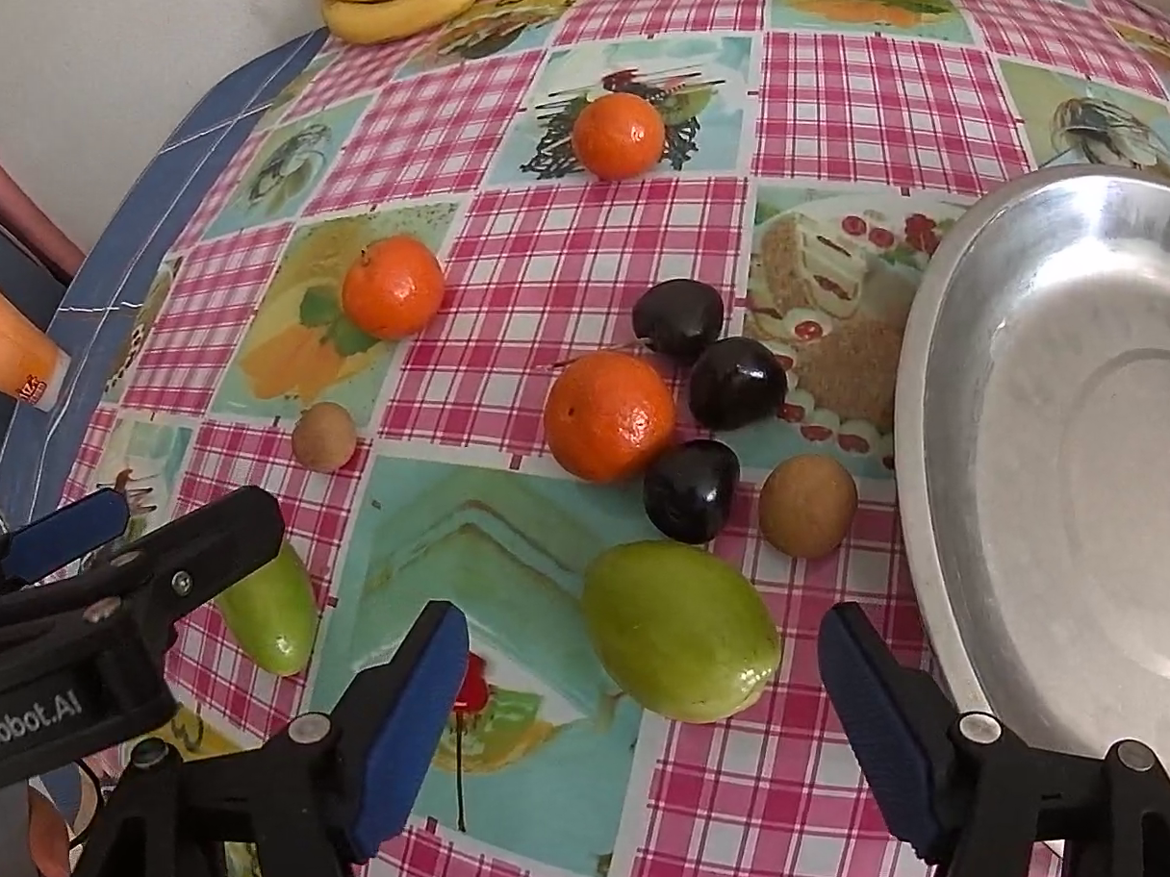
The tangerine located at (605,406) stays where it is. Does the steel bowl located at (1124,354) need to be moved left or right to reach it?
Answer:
left
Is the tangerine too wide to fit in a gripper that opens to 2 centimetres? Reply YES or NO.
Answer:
YES.
